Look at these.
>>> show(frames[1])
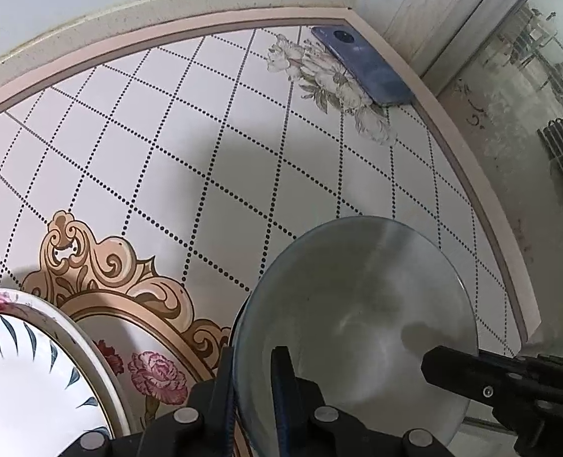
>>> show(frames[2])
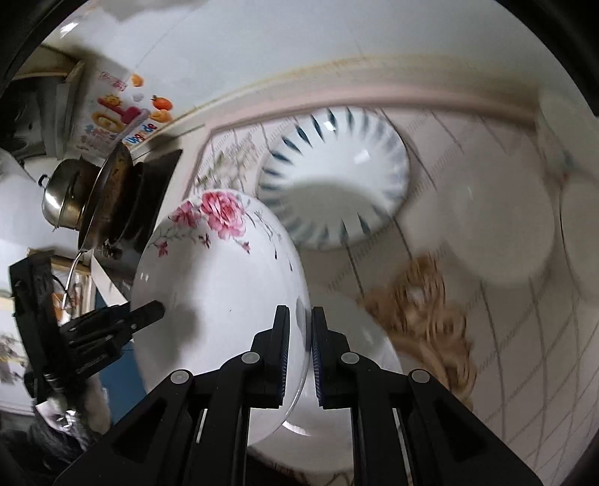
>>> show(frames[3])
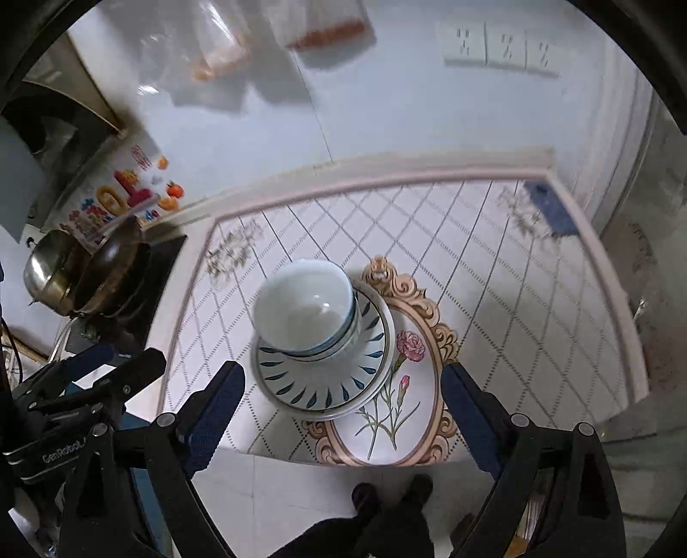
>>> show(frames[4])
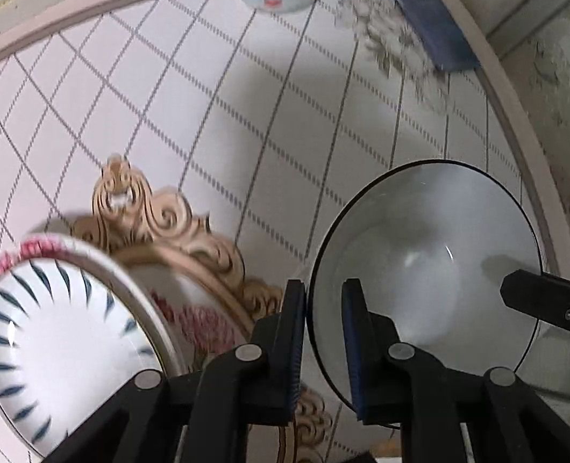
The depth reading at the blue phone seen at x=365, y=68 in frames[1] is 350 millimeters.
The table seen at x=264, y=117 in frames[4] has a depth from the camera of 278 millimeters.
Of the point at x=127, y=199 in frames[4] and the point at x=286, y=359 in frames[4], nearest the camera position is the point at x=286, y=359 in frames[4].
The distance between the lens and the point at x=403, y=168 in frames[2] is 214 millimeters.
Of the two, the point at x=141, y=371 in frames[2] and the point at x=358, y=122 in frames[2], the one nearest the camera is the point at x=141, y=371 in frames[2].
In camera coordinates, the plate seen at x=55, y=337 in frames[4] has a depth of 213 millimeters.
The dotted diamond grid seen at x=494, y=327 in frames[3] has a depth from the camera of 334 millimeters.
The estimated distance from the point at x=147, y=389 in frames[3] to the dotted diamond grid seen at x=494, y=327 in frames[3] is 663 millimeters.
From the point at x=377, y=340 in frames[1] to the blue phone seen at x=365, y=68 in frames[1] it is 340 millimeters.
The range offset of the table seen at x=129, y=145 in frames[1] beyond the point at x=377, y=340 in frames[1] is 104 millimeters.
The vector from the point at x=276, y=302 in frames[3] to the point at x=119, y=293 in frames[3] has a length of 481 millimeters.
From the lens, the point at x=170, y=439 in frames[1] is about 58 millimeters away.
